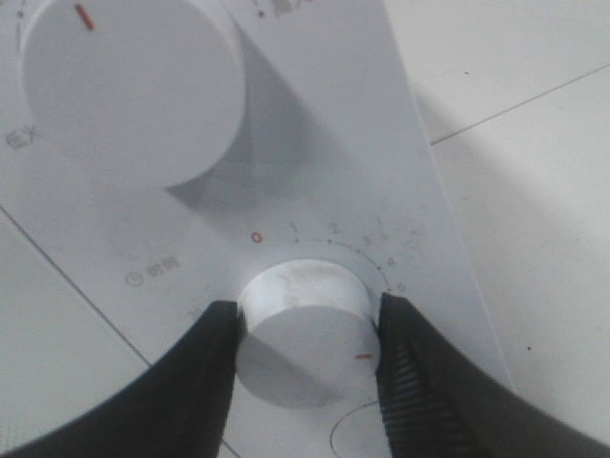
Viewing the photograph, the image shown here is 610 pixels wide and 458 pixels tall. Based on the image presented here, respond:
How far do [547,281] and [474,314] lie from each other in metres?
0.124

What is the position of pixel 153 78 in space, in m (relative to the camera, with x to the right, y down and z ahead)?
(-0.026, -0.023, 0.082)

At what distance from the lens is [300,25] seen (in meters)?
0.096

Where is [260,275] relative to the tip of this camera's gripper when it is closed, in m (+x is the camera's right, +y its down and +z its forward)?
(-0.012, -0.015, 0.001)

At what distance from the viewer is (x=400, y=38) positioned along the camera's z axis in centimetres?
65.3

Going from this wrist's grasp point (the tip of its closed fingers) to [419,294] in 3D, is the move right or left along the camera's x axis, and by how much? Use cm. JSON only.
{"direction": "right", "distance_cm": 3.2}

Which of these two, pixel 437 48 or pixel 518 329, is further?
pixel 437 48

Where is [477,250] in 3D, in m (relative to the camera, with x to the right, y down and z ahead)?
(0.101, 0.024, 0.280)

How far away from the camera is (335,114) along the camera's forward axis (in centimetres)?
10.6

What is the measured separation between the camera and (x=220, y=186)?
0.111 metres

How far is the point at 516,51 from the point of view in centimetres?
46.8

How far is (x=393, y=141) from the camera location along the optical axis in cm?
11.1

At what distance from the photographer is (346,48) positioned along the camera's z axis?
0.099 metres

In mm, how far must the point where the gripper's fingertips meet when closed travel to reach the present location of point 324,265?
18

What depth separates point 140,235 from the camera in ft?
0.381

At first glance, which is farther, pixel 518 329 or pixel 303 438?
pixel 518 329

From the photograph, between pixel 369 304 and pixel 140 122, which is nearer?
pixel 140 122

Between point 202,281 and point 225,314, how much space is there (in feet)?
0.071

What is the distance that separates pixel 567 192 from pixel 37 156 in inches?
11.07

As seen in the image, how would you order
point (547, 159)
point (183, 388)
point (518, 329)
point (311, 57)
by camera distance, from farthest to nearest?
point (547, 159) > point (518, 329) > point (311, 57) > point (183, 388)

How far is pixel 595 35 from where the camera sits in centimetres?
42.4

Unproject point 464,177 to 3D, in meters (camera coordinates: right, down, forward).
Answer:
(0.115, -0.023, 0.343)

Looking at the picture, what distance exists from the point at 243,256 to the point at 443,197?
0.053 meters

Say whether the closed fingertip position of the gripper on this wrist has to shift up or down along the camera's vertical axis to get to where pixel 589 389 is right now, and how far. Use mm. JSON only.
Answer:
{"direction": "down", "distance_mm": 41}

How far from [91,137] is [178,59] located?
21 millimetres

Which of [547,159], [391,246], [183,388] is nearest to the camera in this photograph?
[183,388]
